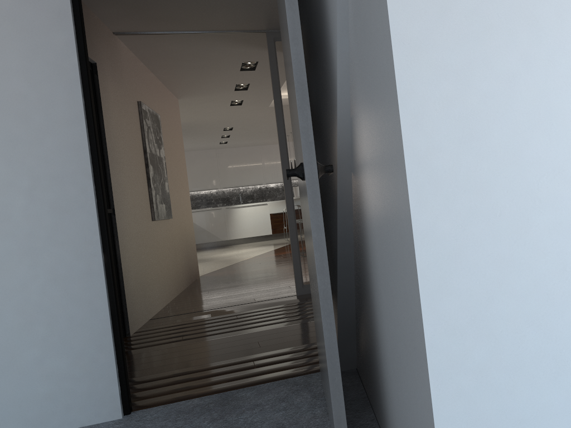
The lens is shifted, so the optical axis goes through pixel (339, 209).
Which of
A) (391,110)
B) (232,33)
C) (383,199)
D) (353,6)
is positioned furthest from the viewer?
(232,33)

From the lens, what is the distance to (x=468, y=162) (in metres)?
0.98

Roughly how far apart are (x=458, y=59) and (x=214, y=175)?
12.2 metres

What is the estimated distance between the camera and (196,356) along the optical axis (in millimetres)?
3014

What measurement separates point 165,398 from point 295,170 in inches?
57.8

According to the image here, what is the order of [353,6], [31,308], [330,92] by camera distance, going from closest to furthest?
1. [353,6]
2. [330,92]
3. [31,308]

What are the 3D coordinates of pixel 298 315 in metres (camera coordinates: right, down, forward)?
(-0.32, 0.82, 3.81)

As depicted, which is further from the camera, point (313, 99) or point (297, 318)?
point (297, 318)

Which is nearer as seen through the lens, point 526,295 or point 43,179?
point 526,295

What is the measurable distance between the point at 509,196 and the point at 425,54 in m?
0.33

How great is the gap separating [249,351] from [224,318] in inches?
42.9

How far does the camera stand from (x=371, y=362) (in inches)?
73.6

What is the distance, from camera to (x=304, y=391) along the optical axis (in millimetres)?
2254

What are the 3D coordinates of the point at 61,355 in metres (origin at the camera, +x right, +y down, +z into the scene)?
(-1.20, 0.63, 2.12)

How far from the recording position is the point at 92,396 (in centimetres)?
215

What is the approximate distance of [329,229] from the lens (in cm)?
213

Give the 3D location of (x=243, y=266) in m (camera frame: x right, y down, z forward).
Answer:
(-1.49, 0.88, 7.58)

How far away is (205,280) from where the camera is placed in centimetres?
641

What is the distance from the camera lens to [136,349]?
3331mm

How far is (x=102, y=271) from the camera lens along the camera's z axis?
217 cm

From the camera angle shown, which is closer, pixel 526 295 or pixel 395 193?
pixel 526 295

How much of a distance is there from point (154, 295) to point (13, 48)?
287cm

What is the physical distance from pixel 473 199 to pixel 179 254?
17.3ft
